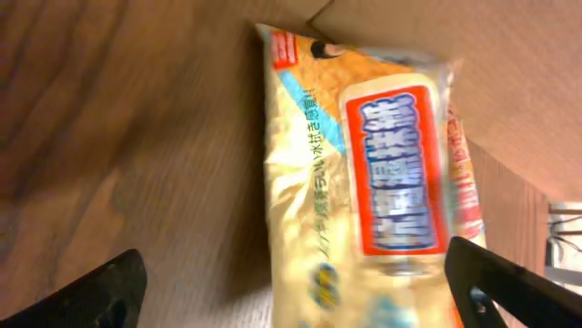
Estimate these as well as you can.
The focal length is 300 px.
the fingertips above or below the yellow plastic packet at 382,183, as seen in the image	below
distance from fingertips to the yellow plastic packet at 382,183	7.6 centimetres
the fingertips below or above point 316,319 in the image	above
